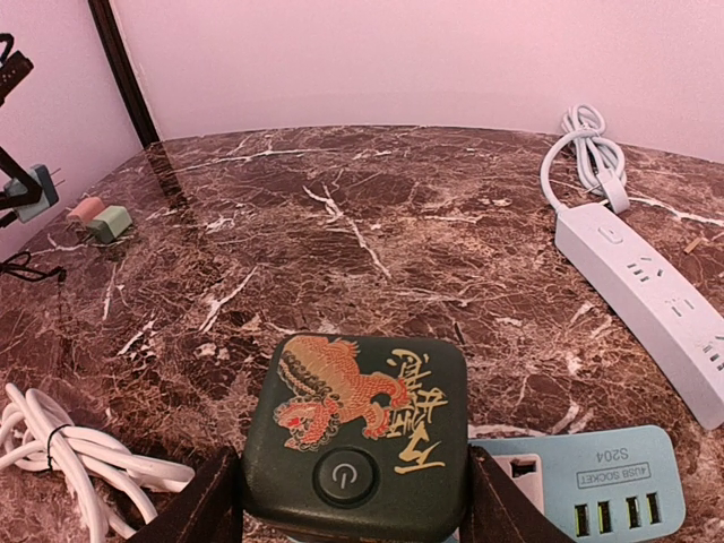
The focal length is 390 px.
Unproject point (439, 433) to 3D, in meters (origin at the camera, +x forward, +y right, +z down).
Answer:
(0.086, 0.021, 0.038)

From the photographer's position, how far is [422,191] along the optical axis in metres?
0.340

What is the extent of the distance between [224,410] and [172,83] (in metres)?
0.641

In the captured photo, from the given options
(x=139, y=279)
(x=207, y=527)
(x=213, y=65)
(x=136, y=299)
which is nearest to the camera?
(x=207, y=527)

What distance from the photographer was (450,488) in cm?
7.6

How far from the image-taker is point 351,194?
0.359 meters

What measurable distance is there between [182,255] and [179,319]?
8.8 centimetres

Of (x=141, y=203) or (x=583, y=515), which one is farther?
(x=141, y=203)

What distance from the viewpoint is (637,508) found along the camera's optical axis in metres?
0.097

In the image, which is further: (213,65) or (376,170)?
(213,65)

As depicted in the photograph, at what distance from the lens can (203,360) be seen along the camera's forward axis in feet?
0.771

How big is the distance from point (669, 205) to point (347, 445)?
35.5cm

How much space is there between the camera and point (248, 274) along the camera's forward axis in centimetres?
29.3

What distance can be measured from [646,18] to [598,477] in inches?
18.24

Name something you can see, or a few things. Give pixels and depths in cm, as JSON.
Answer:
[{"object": "socket", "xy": [617, 481], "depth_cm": 10.7}]

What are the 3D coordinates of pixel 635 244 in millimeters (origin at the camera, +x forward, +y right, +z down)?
(202, 181, -18)

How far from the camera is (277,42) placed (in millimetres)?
486

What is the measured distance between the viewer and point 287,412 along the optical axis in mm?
94
